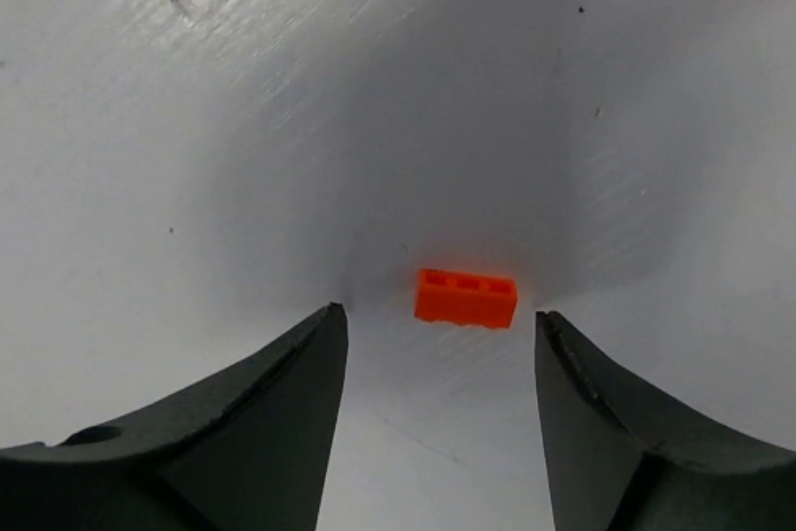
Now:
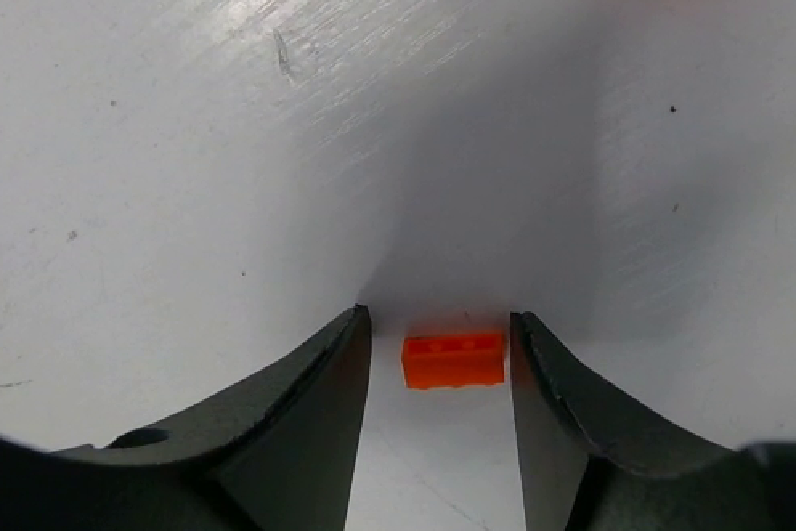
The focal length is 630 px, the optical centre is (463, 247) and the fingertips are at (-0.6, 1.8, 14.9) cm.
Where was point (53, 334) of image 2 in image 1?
out of view
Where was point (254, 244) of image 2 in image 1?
[180, 198]
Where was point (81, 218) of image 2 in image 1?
out of view
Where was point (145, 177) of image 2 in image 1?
[51, 140]
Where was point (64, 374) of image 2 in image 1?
[4, 358]
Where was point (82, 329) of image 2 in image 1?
[14, 308]
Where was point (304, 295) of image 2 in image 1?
[244, 246]
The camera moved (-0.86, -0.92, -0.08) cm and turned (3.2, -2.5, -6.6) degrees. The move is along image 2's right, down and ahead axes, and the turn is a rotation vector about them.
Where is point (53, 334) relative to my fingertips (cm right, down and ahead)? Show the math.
In image 1: out of view, so can't triangulate
Depth by eye ≈ 15.7 cm
Right of the camera = (x − centre x) × depth / focal length = (53 − 463) × 15.7 / 630 = -10.2 cm
Down from the camera = (y − centre y) × depth / focal length = (334 − 247) × 15.7 / 630 = 2.2 cm
From the fingertips = (right, down, depth) − fingertips = (-10.2, 2.2, 15.7) − (-0.6, 1.8, 14.9) = (-9.6, 0.4, 0.8) cm
Would closing now pinch that exact spot? no
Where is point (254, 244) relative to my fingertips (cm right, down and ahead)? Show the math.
In image 1: (180, 198)
Lens distortion: small
Corrected for the turn = (180, 198) rotated by (-3.2, 2.5, 6.6) degrees = (219, 204)
Shift in y = 204 − 244 = -40 px
Pixels from centre = 204 − 247 = -43 px
Depth = (focal length × move down − pixels from centre × move ahead) / shift = (630 × (-0.92) − (-43) × (-0.08)) / (-40) = (-579.6 − 3.44) / (-40) = -583.04 / (-40) = 14.6 cm
Right of the camera = (x − centre x) × depth / focal length = (254 − 463) × 14.6 / 630 = -4.8 cm
Down from the camera = (y − centre y) × depth / focal length = (244 − 247) × 14.6 / 630 = -0.1 cm
From the fingertips = (right, down, depth) − fingertips = (-4.8, -0.1, 14.6) − (-0.6, 1.8, 14.9) = (-4.2, -1.9, -0.3) cm
Would closing now pinch that exact spot? maybe
